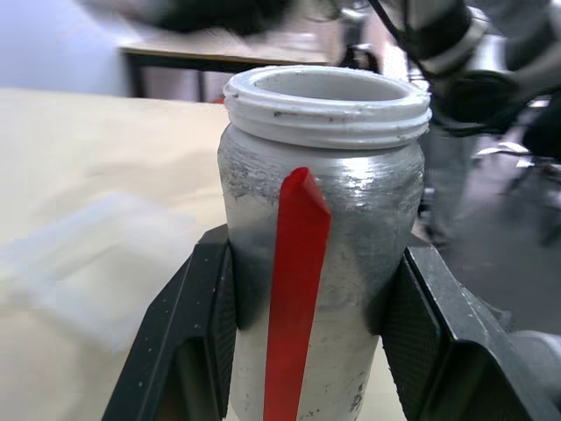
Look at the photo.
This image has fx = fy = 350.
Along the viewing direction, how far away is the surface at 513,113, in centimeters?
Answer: Depth: 33.8 centimeters.
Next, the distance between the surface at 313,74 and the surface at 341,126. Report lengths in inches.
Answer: The distance is about 1.3 inches.
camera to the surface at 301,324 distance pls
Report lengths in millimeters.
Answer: It's 72 millimeters away.
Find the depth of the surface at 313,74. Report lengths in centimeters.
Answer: 8.5 centimeters from the camera.
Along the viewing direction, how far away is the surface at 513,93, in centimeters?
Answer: That's 32.0 centimeters.
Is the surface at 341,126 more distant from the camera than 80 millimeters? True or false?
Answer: False
